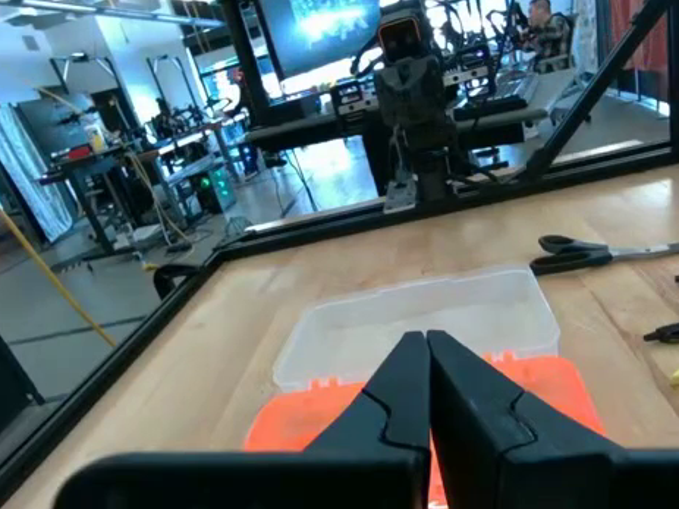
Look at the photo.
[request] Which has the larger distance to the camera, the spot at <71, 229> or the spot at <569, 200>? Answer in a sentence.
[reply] In this photo, of the spot at <71, 229> and the spot at <569, 200>, the more distant one is the spot at <71, 229>.
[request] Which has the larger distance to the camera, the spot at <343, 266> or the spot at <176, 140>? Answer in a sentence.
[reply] In this photo, of the spot at <343, 266> and the spot at <176, 140>, the more distant one is the spot at <176, 140>.
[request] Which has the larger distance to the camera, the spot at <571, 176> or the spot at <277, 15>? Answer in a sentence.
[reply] In this photo, of the spot at <571, 176> and the spot at <277, 15>, the more distant one is the spot at <277, 15>.
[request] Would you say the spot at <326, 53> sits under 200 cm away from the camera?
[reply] yes
